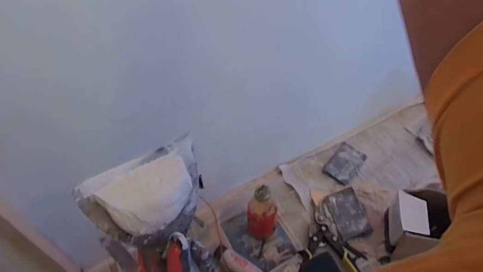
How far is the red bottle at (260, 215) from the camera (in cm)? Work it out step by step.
Edge pixels: (262, 184), (262, 240)
Real span ≈ 11.4 cm
Apparent span = 240 − 184 = 56 px
Focal length ≈ 370 px
Distance from the camera = focal length × real span ÷ apparent span = 370 × 11.4 ÷ 56 = 75.3 cm
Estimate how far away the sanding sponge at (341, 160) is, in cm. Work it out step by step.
Edge pixels: (354, 147), (334, 179)
Real span ≈ 9.4 cm
Apparent span = √((354 − 334)² + (179 − 147)²) = 38 px
Distance from the camera = focal length × real span ÷ apparent span = 370 × 9.4 ÷ 38 = 91.5 cm
